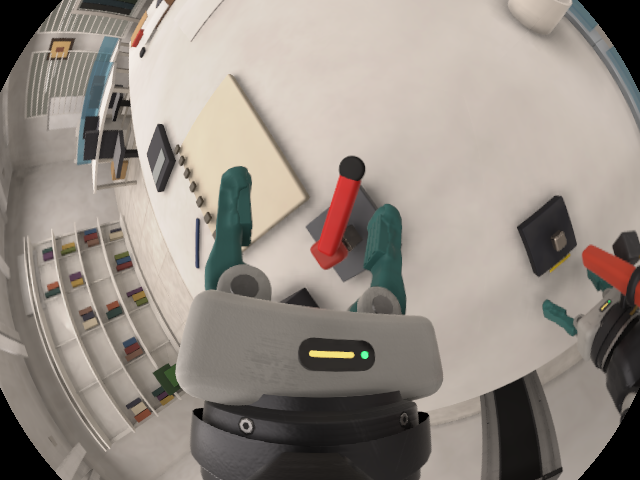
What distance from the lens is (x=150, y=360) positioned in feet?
8.13

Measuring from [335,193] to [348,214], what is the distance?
0.02 m

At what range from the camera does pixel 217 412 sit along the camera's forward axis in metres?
0.03

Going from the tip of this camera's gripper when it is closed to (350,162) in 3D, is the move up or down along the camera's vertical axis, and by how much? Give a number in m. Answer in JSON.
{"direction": "up", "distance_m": 0.036}

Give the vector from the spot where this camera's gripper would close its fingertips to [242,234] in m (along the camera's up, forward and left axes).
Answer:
(-0.022, -0.034, 0.030)

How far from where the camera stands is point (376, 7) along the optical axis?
0.544 ft

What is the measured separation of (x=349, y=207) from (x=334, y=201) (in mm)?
13

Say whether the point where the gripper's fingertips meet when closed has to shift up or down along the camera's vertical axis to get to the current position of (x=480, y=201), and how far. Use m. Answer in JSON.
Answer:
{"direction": "up", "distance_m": 0.020}

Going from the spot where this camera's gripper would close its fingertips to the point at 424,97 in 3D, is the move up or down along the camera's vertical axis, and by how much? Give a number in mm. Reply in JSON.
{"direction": "up", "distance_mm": 144}

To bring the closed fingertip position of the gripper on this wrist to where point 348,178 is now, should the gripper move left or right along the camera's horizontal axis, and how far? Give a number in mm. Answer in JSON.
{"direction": "right", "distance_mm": 25}

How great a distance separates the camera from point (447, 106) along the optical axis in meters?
0.18

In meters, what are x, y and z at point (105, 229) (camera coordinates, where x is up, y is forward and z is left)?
(0.221, 2.831, 4.514)

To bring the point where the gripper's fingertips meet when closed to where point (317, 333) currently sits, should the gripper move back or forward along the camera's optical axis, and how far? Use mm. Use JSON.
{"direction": "back", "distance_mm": 74}

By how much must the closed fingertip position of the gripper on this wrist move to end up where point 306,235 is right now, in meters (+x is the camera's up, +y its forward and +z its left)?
(-0.018, 0.182, 0.016)

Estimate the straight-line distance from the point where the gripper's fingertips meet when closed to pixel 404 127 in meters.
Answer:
0.17

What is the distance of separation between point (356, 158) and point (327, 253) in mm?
84

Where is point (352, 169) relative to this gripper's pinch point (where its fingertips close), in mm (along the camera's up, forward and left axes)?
(31, 37, -28)

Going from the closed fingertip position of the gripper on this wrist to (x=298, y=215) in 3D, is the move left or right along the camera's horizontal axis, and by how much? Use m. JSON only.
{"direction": "left", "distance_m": 0.028}

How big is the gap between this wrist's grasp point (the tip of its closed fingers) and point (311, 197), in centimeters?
16.9

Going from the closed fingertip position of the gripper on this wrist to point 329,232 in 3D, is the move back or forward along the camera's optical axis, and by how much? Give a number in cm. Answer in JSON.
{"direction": "forward", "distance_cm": 5.8}
